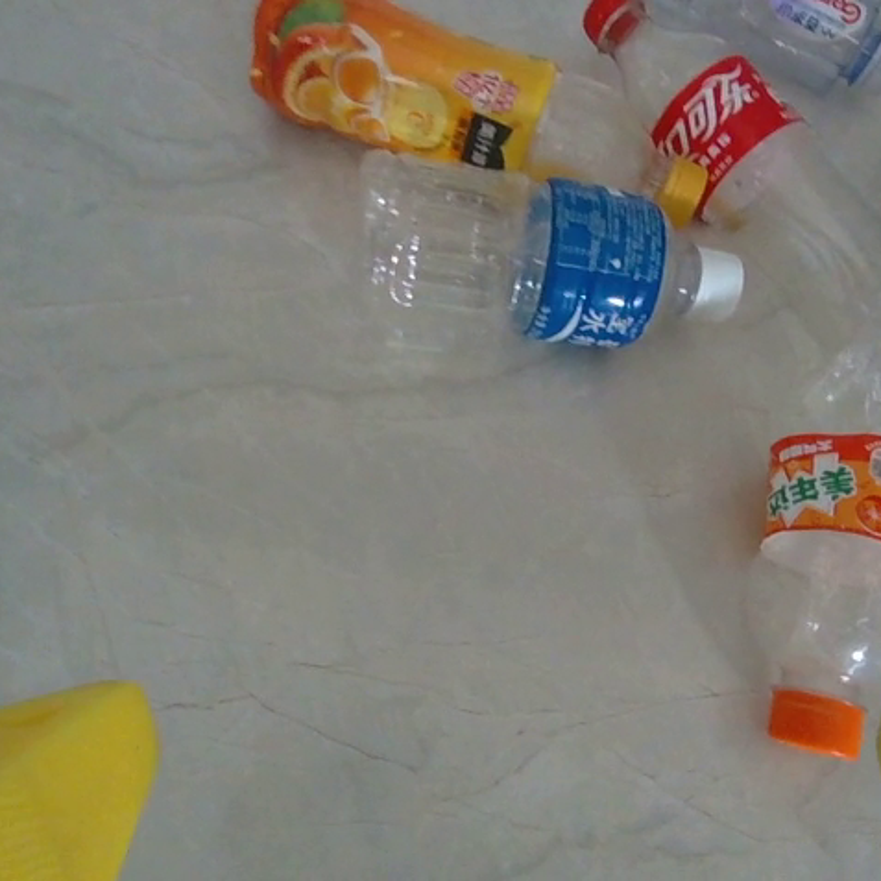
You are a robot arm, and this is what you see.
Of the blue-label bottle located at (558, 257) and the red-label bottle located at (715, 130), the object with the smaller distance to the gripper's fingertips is the blue-label bottle.
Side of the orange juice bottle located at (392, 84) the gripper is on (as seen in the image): right
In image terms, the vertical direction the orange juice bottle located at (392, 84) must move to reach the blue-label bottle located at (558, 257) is down.
